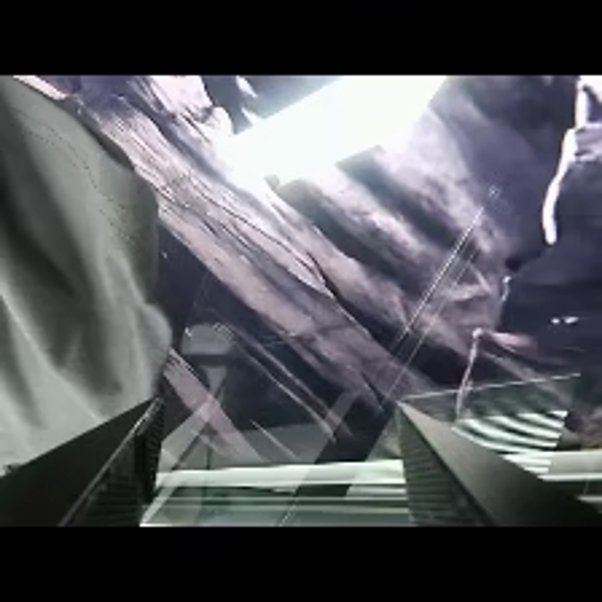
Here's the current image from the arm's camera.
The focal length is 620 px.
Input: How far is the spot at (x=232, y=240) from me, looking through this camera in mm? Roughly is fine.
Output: 238 millimeters
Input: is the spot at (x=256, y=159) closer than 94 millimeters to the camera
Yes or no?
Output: no
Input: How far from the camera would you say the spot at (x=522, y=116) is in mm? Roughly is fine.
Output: 157 millimeters
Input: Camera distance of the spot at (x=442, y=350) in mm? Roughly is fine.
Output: 215 millimeters
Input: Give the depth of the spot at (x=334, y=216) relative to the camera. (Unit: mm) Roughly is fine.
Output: 206 millimeters
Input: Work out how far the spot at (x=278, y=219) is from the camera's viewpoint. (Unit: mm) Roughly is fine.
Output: 220 millimeters
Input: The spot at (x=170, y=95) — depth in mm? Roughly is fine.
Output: 212 millimeters
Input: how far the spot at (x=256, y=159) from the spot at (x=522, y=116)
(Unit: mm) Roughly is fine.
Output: 86 millimeters
